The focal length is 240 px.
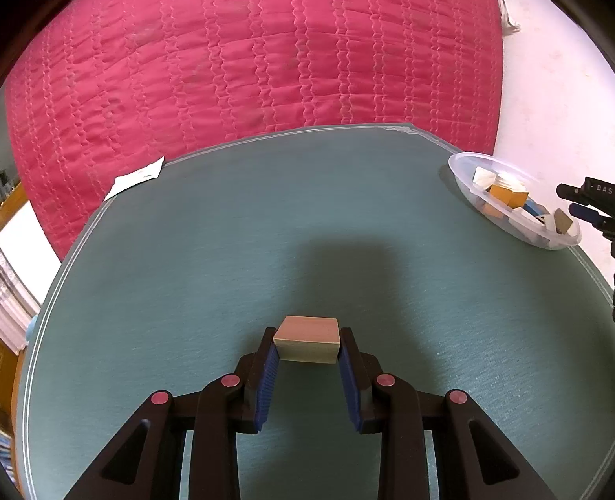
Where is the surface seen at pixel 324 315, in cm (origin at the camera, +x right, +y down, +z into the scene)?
(1.1, 4.3, 15.6)

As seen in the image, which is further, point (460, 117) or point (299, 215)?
point (460, 117)

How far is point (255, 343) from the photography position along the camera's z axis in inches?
5.64

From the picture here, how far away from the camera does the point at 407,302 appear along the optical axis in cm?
15.7

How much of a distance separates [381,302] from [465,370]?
0.076 meters

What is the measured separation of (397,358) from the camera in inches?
5.01

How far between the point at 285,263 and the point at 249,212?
9.4 centimetres

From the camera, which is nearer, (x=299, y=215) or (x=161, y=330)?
(x=161, y=330)

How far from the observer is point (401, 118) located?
586mm

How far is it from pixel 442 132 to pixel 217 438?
0.862 m

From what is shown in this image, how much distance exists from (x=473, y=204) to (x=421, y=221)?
0.301ft

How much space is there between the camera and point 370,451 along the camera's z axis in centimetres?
8.8

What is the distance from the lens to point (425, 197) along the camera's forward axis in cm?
26.3

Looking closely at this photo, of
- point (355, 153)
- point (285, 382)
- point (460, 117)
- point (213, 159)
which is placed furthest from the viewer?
point (460, 117)

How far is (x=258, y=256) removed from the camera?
205 mm

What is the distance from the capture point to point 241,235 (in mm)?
229

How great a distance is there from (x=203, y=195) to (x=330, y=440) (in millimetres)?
313

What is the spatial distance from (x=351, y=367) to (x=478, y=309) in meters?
0.127

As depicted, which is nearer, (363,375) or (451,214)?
(363,375)

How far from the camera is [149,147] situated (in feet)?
1.527

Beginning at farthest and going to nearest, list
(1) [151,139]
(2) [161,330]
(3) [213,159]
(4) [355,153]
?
(1) [151,139]
(3) [213,159]
(4) [355,153]
(2) [161,330]

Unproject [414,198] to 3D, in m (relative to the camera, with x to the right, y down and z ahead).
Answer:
(0.125, -0.062, 0.260)

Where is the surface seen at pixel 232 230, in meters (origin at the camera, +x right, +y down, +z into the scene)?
(-0.075, -0.020, 0.236)
